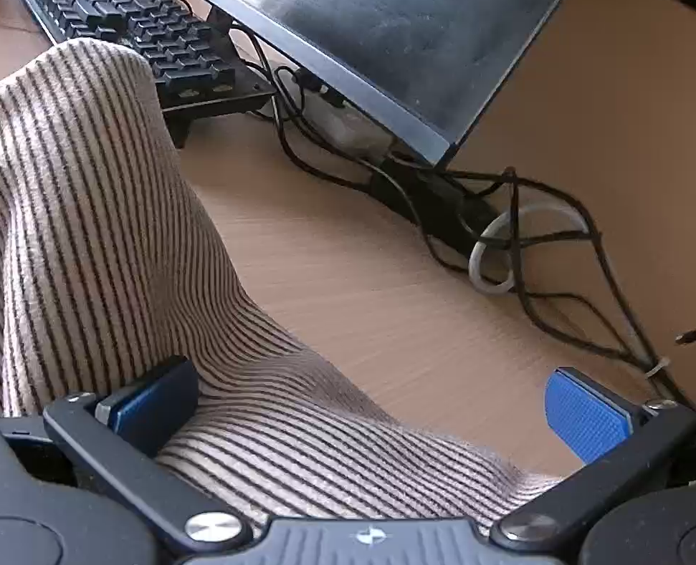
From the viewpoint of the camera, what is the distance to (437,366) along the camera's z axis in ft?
0.960

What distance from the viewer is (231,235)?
301 mm

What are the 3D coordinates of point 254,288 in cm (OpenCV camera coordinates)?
(-4.6, 0.3, 27.1)

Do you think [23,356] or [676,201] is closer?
[23,356]

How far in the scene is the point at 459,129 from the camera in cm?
26.8

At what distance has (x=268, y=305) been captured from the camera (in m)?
0.265

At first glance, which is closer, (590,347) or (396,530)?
(396,530)

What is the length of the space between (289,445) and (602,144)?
0.379 meters

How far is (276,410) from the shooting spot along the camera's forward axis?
0.441 feet

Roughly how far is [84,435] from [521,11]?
272 millimetres

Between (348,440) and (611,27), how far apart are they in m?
0.416

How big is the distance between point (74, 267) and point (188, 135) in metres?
0.272

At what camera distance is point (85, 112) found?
0.130m

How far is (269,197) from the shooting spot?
36.2 centimetres

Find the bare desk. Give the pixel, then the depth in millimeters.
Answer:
[364,261], 354 millimeters

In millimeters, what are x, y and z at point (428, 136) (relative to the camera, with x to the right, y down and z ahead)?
(41, -75, 276)

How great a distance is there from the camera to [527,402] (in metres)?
0.306

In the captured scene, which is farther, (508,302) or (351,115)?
(351,115)
